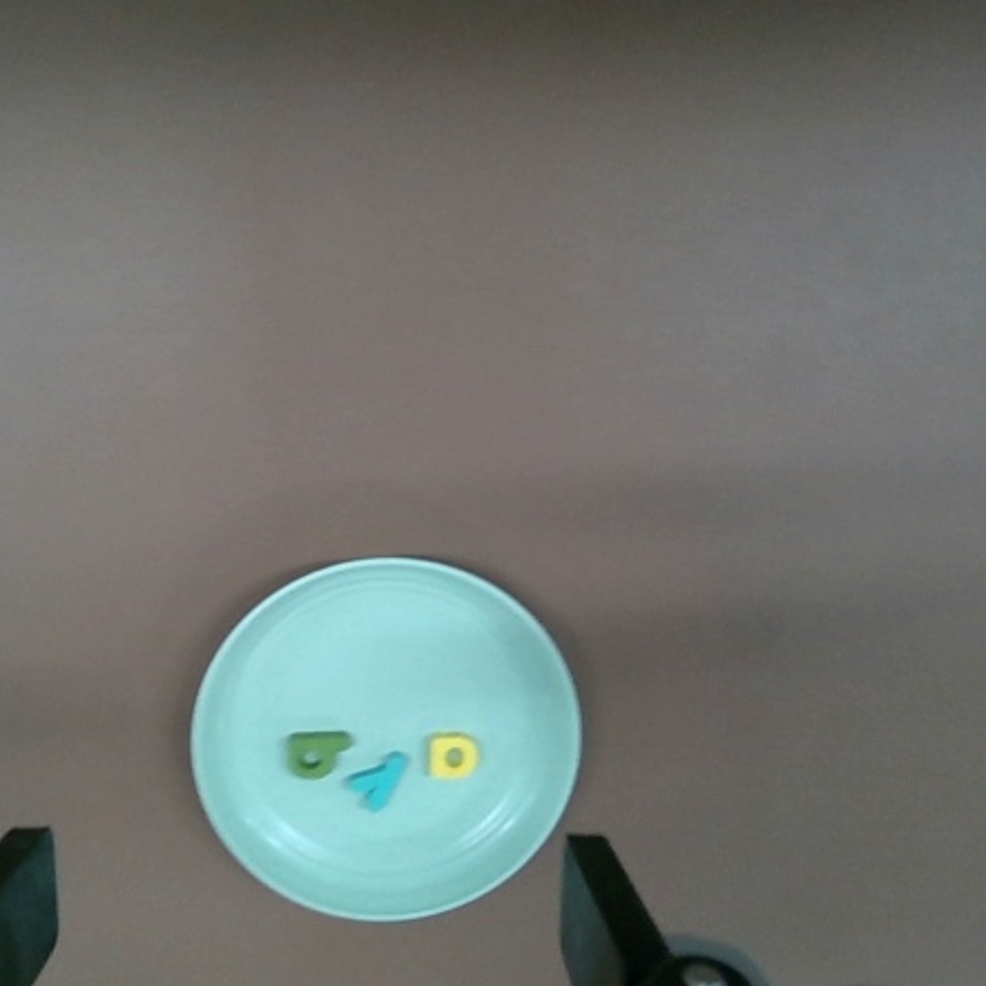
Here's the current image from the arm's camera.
> Is the blue plate at [384, 737] leftwards compared to the claw? Answer yes or no.
no
> How far does the hand need to go straight ahead to be even with the blue plate at [384, 737]? Roughly is fine. Say it as you would aloud.
twelve inches
